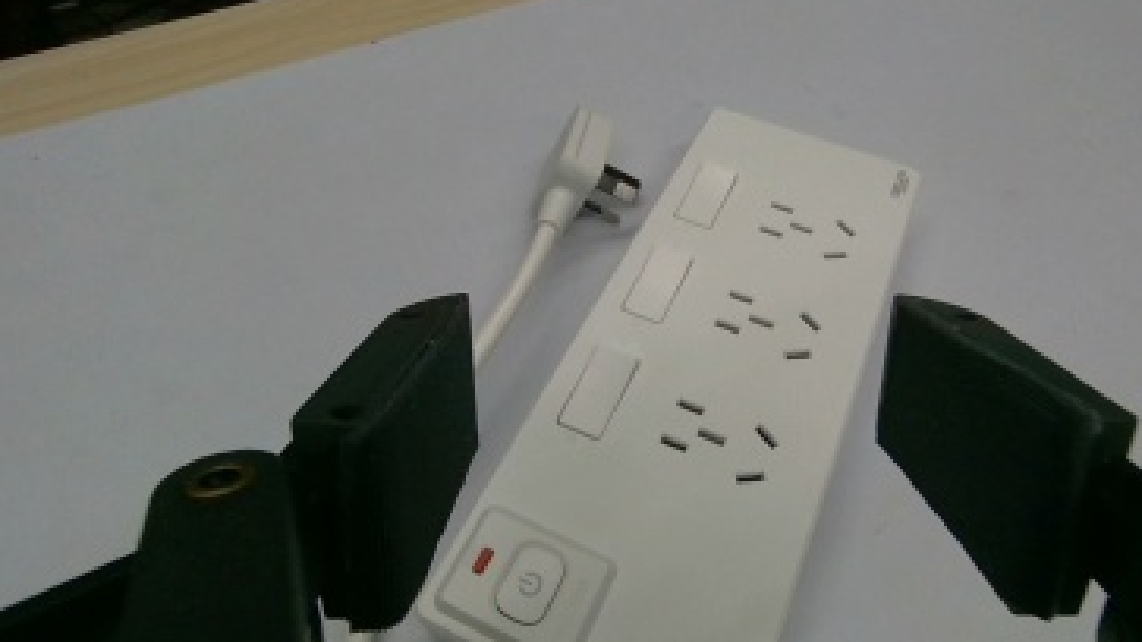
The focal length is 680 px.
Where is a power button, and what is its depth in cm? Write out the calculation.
Position in the image: (536, 574)
Edge pixels: (511, 618), (549, 550)
Apparent span = √((549 − 511)² + (618 − 550)²) = 78 px
True span ≈ 1.9 cm
Depth = focal length × true span ÷ apparent span = 680 × 1.9 ÷ 78 = 16.6 cm
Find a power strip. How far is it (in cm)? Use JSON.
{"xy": [615, 580], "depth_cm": 17.4}
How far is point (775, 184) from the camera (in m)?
0.250
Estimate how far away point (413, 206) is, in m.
0.273
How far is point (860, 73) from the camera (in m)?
0.323
